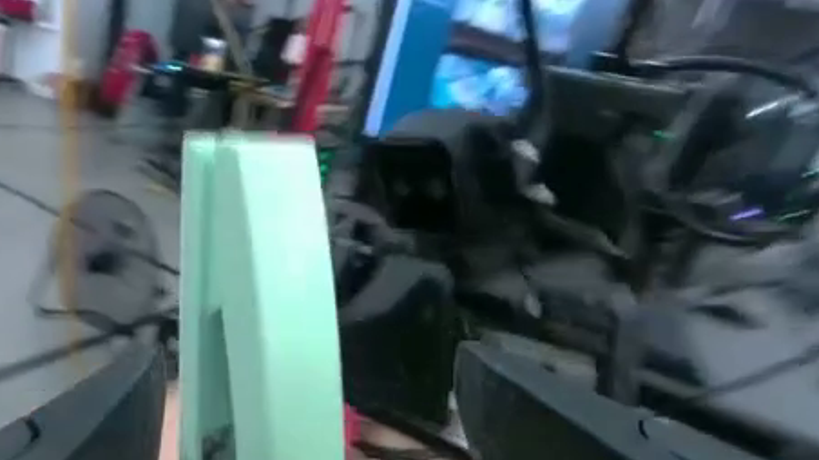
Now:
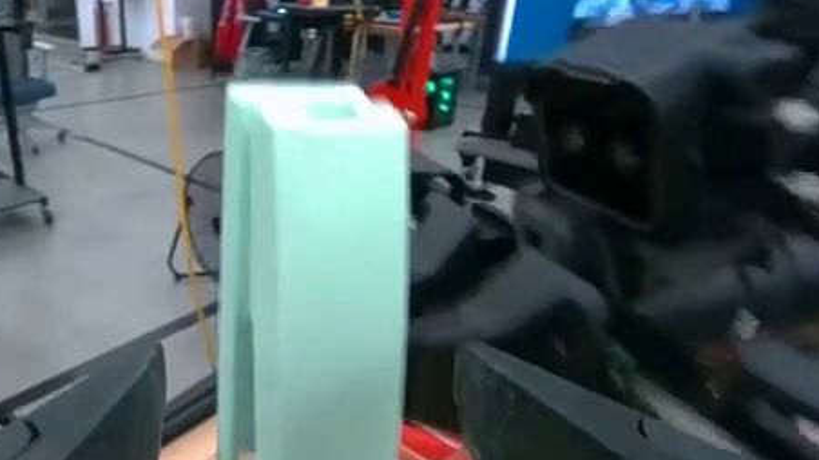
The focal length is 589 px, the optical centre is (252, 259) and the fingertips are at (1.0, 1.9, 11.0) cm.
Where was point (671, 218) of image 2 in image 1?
[470, 228]
